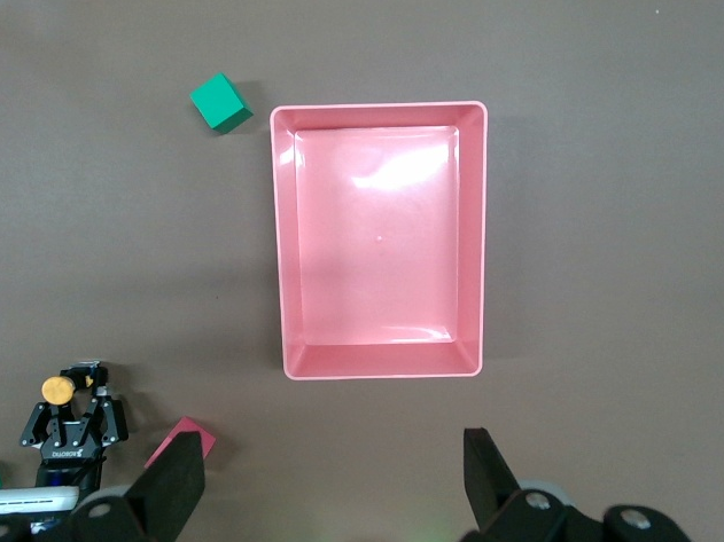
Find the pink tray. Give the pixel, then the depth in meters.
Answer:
[379,115], 0.529 meters

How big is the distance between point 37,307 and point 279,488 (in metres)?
0.45

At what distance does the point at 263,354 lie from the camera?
64.4cm

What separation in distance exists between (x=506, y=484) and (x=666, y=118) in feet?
2.11

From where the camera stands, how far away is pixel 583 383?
2.114 ft

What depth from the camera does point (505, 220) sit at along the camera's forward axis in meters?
0.60

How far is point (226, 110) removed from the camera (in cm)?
53.9

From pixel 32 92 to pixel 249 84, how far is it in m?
0.29

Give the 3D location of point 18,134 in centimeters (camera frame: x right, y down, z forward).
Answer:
(-46.1, -18.3, 59.3)

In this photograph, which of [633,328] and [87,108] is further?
[633,328]

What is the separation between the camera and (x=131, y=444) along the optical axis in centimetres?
67.1

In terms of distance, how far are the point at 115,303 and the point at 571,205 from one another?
0.65 m

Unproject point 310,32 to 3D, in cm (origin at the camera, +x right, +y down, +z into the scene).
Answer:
(-6.6, -30.5, 56.6)

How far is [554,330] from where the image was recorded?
2.070 feet

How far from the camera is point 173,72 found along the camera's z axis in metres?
0.58

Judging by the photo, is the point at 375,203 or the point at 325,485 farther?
the point at 325,485

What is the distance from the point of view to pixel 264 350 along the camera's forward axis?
25.28 inches
